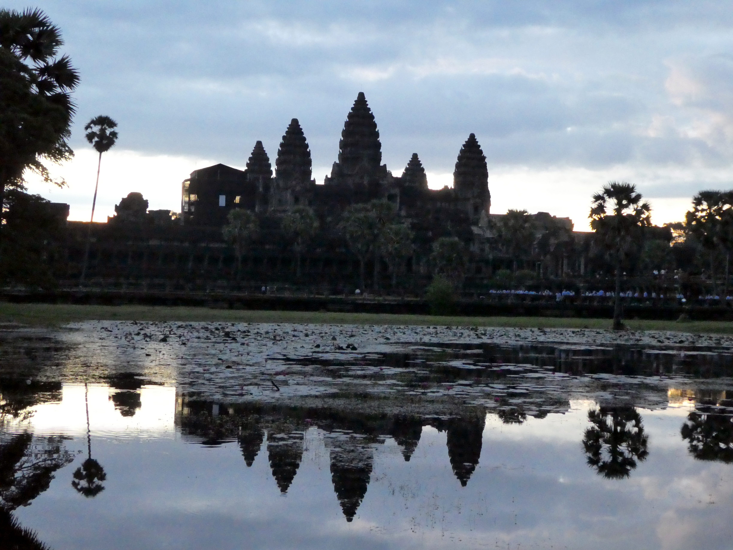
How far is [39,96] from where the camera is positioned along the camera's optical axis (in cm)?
2955

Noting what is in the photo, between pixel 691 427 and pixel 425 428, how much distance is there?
3530mm

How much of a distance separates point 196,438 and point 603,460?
4.32m

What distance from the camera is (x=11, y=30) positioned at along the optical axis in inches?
1186

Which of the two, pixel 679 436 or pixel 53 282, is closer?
pixel 679 436

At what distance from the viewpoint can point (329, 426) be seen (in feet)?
35.8

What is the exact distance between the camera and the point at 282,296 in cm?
6419

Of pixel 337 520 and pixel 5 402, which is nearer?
pixel 337 520

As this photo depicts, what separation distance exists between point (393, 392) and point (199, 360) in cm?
615

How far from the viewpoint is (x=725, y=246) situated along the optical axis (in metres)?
60.4

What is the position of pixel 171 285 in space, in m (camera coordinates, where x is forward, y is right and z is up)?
(74.12, -15.79, -0.84)

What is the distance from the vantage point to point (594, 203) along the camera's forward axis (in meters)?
47.4

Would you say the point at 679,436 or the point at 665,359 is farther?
the point at 665,359

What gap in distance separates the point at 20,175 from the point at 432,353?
56.1 ft

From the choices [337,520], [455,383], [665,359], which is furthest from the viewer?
[665,359]

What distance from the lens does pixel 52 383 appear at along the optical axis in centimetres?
1436

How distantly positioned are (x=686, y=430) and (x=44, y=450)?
7593 millimetres

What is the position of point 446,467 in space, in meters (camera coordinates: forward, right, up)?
(8.88, 0.78, -1.86)

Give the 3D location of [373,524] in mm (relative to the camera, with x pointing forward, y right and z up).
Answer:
(6926, 50, -1878)

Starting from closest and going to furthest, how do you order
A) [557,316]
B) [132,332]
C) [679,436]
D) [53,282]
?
1. [679,436]
2. [132,332]
3. [53,282]
4. [557,316]

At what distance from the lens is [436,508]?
7348 millimetres

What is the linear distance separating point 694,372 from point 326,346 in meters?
9.35

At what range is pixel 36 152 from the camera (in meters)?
29.9
